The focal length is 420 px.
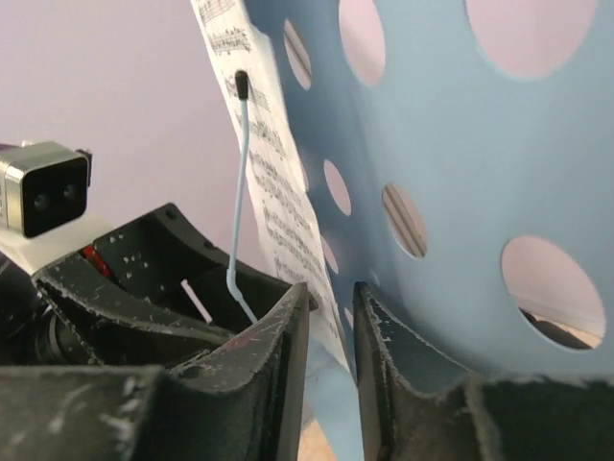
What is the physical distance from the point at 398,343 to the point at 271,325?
31mm

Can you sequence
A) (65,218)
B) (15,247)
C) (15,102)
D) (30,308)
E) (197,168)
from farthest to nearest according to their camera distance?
(197,168)
(15,102)
(30,308)
(65,218)
(15,247)

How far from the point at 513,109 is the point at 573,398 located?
0.174 ft

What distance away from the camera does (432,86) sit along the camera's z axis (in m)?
0.086

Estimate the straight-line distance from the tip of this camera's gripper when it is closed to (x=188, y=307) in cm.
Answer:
16.3

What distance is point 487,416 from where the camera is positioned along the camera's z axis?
3.2 centimetres

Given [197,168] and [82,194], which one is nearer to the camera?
[82,194]

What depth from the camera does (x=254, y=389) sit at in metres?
0.059

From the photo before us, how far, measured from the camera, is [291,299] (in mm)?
123

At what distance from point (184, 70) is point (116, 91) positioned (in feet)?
0.341

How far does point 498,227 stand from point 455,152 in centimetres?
1.8

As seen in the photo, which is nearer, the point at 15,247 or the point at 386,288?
the point at 386,288

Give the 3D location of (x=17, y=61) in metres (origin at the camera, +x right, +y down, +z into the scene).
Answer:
(-0.372, -0.217, 0.565)

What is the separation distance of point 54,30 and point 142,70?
0.112 m

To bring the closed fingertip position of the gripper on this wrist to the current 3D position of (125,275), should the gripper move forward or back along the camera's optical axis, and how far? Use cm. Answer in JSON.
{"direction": "forward", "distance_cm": 9.8}

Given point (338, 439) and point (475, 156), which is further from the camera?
point (338, 439)

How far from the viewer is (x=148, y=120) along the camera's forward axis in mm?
642

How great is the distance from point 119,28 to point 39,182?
0.477 metres

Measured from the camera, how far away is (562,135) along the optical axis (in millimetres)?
63

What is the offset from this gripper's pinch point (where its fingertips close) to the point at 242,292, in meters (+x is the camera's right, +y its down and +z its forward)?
(-0.048, 0.016, 0.108)

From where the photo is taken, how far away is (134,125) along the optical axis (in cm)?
63.5

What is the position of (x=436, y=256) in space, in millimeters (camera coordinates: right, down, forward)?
(34, 7, 106)

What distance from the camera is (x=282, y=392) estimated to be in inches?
3.07

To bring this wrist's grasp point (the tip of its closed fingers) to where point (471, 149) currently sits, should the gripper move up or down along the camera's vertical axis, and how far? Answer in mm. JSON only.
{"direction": "up", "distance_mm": 38}

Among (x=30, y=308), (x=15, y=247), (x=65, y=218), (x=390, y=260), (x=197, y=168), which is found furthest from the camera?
(x=197, y=168)

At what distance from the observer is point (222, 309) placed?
268 millimetres

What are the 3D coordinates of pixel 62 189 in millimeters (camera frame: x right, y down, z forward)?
(-136, -23, 242)
